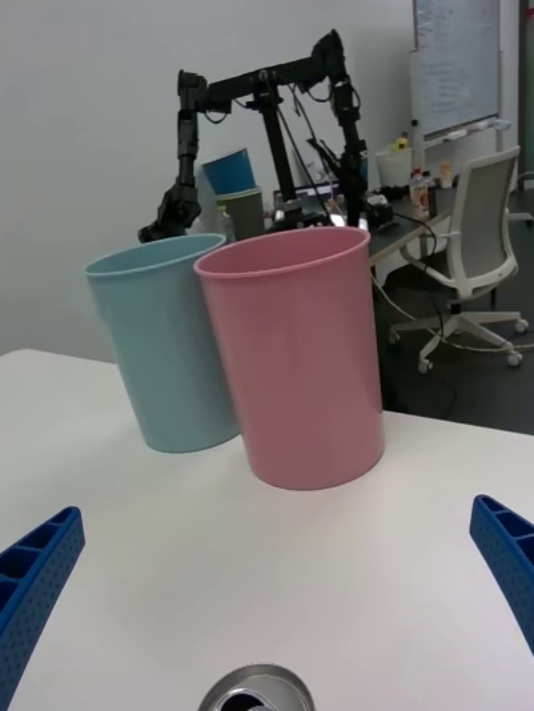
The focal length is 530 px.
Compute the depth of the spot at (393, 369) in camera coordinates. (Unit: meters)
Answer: ~2.564 meters.
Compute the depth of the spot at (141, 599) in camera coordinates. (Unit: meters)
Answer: ~0.416 meters.
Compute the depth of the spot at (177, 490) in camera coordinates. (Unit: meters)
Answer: ~0.546 meters.
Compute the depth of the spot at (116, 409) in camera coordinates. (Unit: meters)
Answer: ~0.758 meters.
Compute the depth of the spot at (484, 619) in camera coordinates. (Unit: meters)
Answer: ~0.342 meters.
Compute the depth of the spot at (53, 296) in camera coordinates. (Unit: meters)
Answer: ~1.731 meters.
